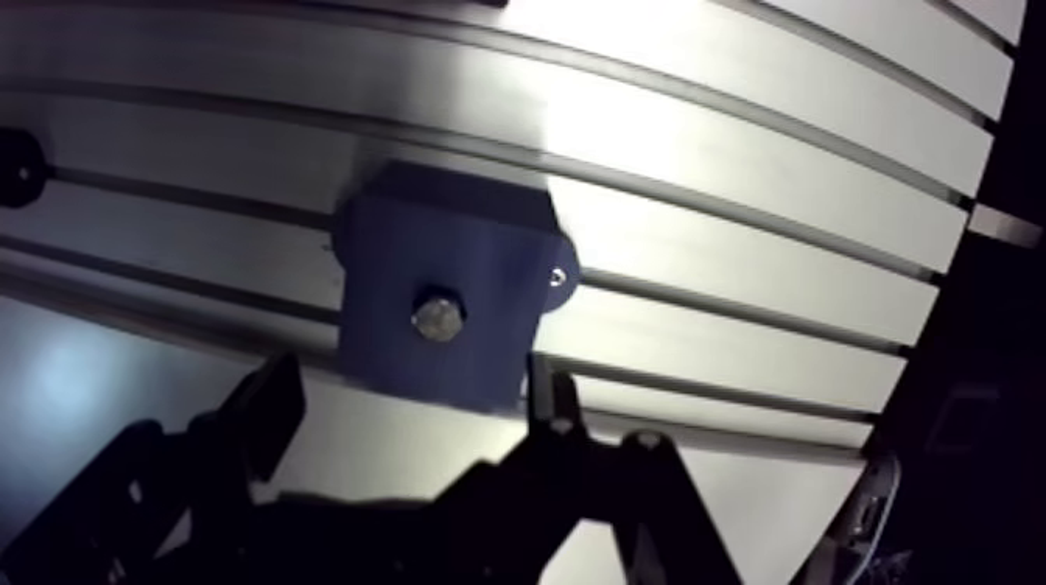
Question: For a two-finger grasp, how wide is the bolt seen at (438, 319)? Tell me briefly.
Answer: Maybe 1.7 cm.

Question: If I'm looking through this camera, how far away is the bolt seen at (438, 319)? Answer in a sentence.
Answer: It's 21.2 cm away.

